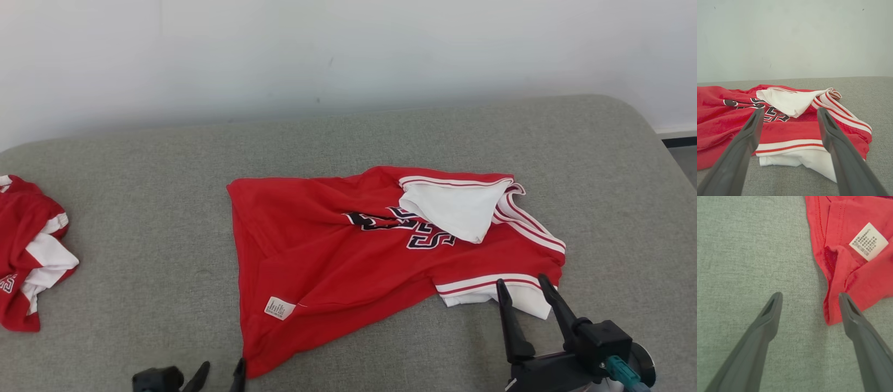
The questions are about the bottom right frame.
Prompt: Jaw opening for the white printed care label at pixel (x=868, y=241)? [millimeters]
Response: around 28 millimetres

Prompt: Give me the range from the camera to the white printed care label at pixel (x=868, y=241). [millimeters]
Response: around 133 millimetres

